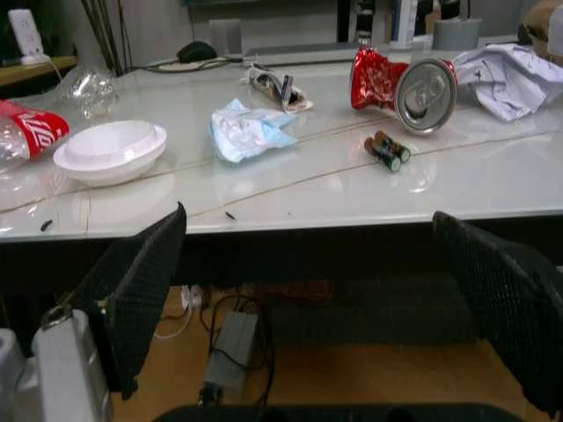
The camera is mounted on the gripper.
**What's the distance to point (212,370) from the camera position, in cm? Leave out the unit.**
97.3

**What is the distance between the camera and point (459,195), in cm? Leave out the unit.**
20.0

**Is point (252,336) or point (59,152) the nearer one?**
point (59,152)

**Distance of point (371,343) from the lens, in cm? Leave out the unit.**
106.7

